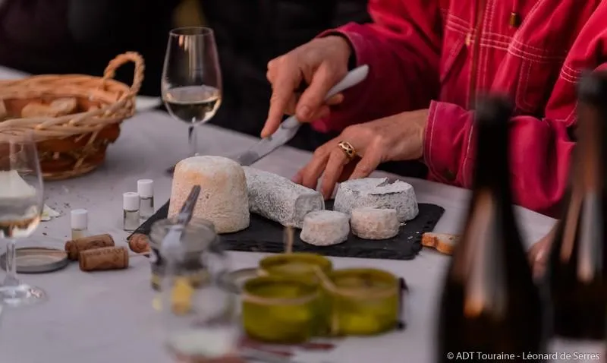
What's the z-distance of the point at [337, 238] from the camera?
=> 1543 mm
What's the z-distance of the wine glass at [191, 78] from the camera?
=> 1806 mm
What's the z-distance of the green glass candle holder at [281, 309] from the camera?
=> 1301 mm
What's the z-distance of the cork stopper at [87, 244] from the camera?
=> 1520 mm
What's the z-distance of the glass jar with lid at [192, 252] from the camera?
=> 1204 mm
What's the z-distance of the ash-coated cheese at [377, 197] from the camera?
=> 1613 mm
